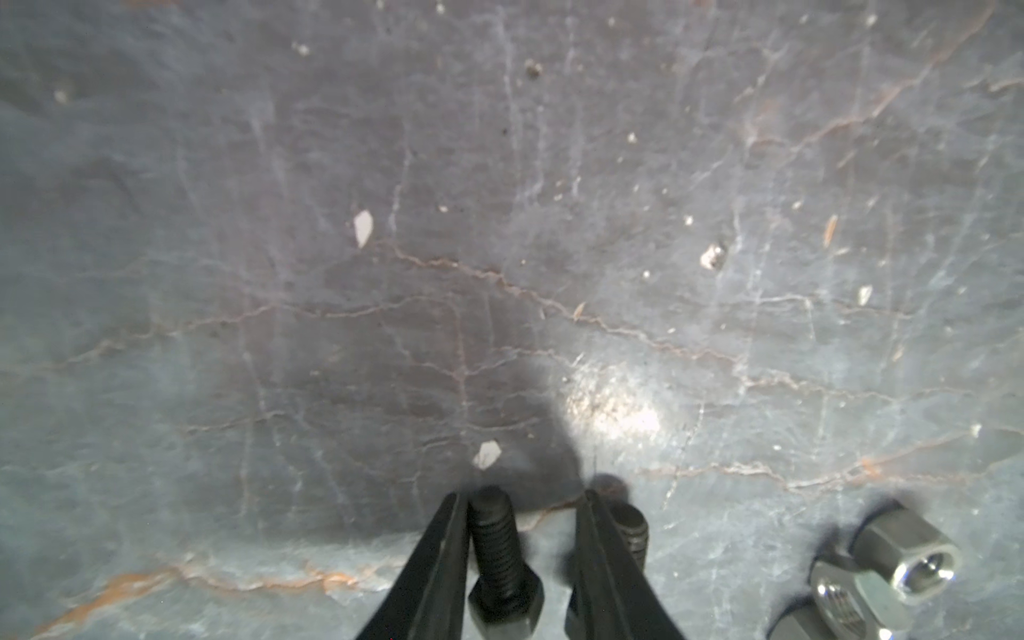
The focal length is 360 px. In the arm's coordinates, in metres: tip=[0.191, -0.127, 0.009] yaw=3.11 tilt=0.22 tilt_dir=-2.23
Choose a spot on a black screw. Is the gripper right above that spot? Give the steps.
Black screw: pixel (492, 516)
Going straight down, the gripper lands at: (515, 516)
Offset right in the image ≈ -0.006 m
Offset up in the image ≈ 0.004 m
Image right, in the arm's axes = (cos(yaw), sin(yaw)) = (cos(3.11), sin(3.11)) = (-1.000, 0.032)
Image up, in the arm's axes = (-sin(yaw), cos(yaw)) = (-0.032, -1.000)
Move = offset right · image right + offset up · image up = -0.006 · (-1.000, 0.032) + 0.004 · (-0.032, -1.000) = (0.006, -0.004) m
Goal = tip + move = (0.191, -0.127) + (0.006, -0.004) = (0.197, -0.131) m
Distance to move = √(0.006² + (-0.004)²) = 0.007 m
Lined up (within 0.02 m)? 0.007 < 0.02, so yes
